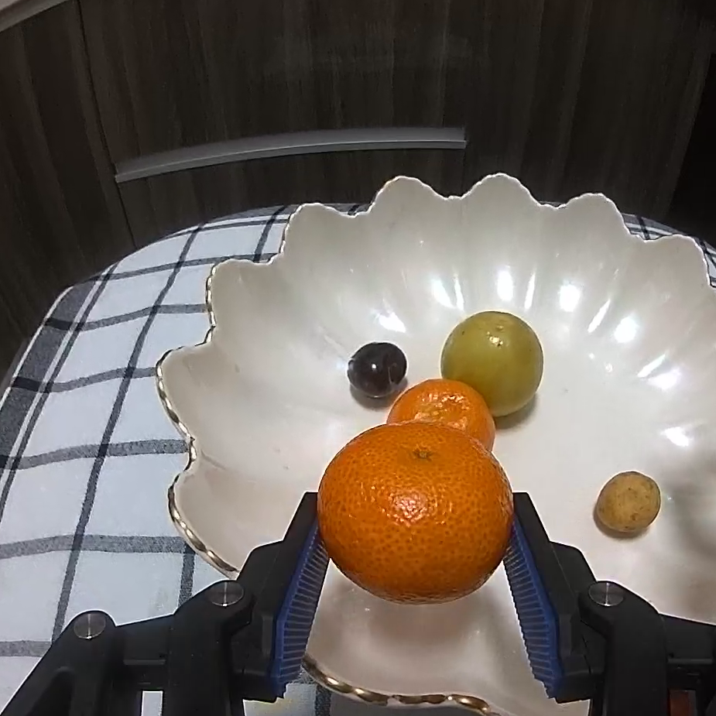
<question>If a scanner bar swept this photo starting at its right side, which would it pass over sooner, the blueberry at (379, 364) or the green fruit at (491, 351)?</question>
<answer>the green fruit</answer>
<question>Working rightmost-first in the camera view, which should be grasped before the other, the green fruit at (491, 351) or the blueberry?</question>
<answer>the green fruit</answer>
